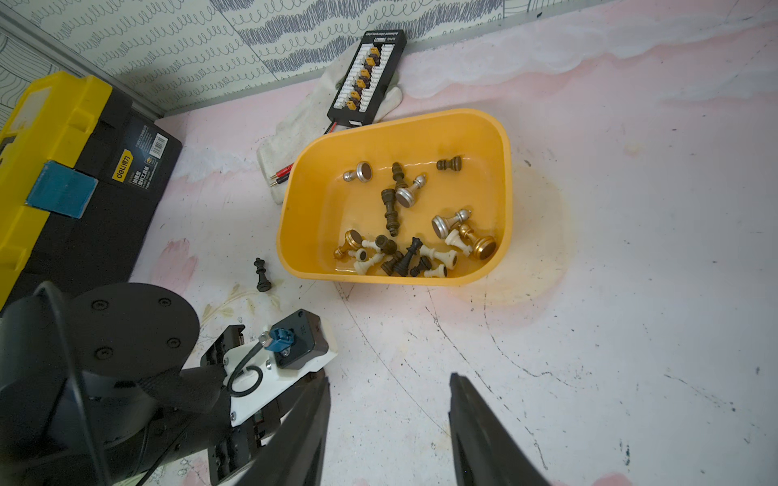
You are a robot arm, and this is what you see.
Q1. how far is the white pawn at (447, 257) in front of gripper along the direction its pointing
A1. 17.9 cm

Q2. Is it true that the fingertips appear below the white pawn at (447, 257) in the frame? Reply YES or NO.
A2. YES

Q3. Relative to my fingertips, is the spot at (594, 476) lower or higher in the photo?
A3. lower

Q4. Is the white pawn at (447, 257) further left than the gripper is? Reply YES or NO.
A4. NO

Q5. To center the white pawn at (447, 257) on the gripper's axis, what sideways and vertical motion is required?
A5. 6.2 cm to the right, 5.4 cm down

